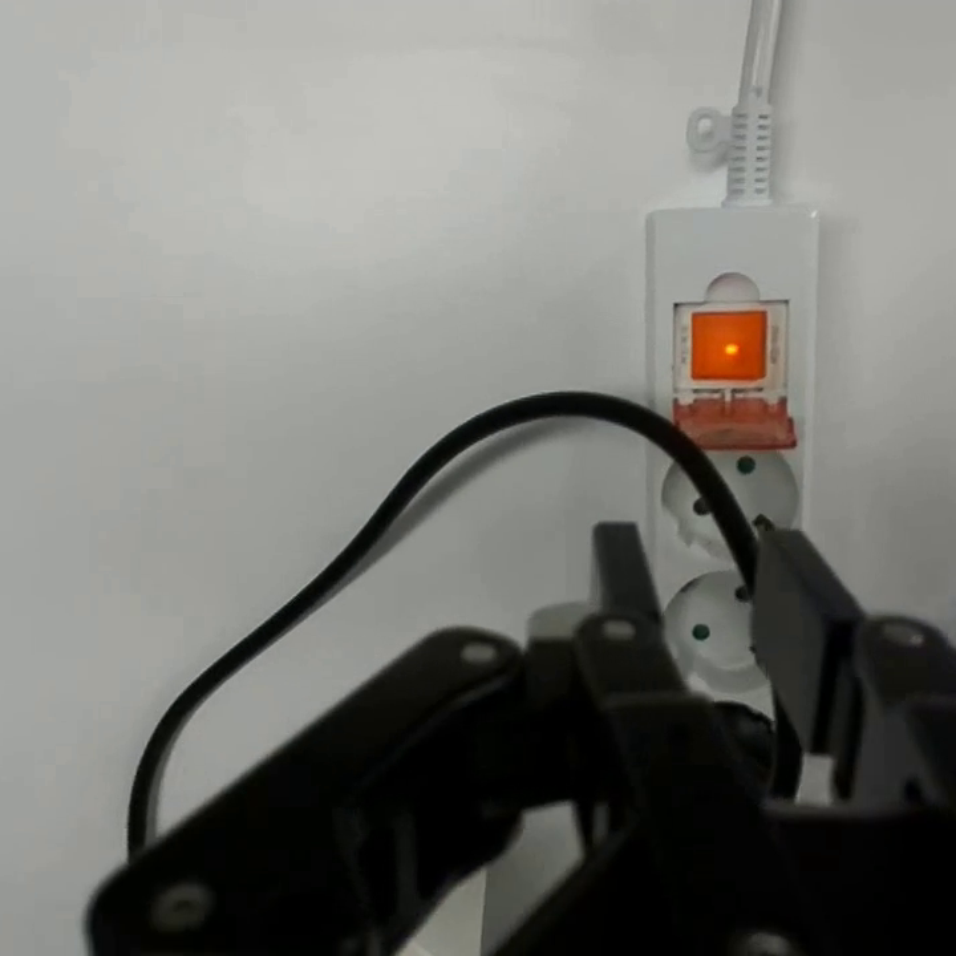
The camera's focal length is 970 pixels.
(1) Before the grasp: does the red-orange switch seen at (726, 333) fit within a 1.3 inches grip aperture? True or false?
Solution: true
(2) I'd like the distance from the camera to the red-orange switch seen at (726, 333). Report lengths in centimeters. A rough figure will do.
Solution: 28 centimeters
